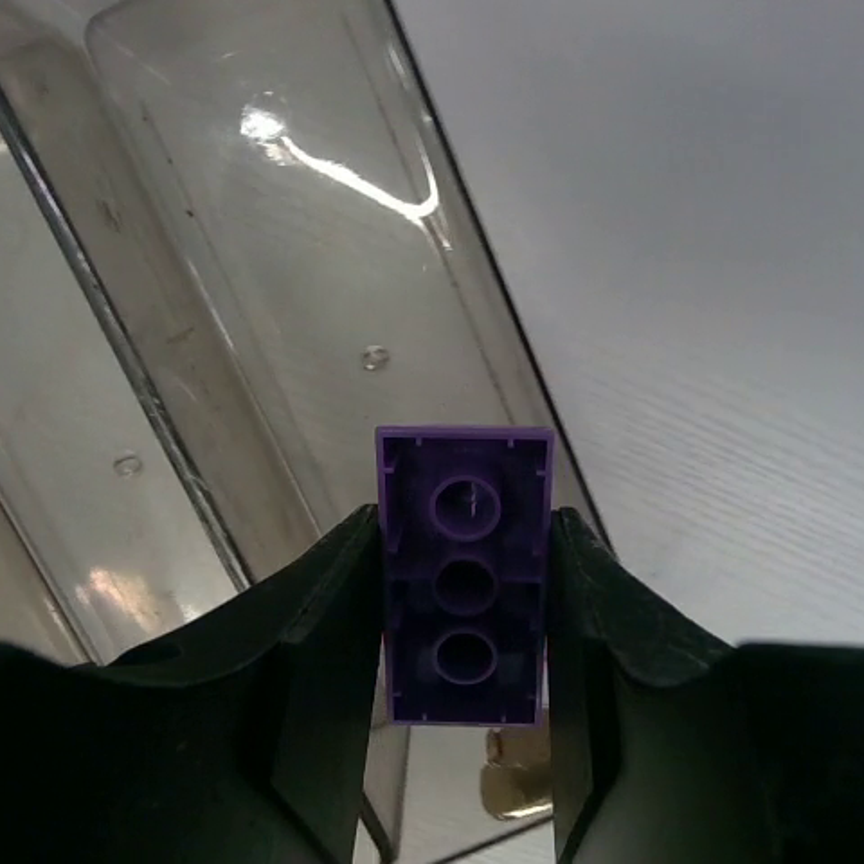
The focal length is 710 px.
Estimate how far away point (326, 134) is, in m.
0.193
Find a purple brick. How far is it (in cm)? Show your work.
Pixel: (463, 490)
Opposite edges: (465, 427), (465, 724)
Span in the image = 724 - 427 = 297 px
Actual span: about 5.8 cm
Distance = focal length * actual span / span in the image = 710 * 5.8 / 297 = 13.9 cm
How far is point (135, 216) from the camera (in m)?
0.193
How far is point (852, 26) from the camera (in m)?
0.196
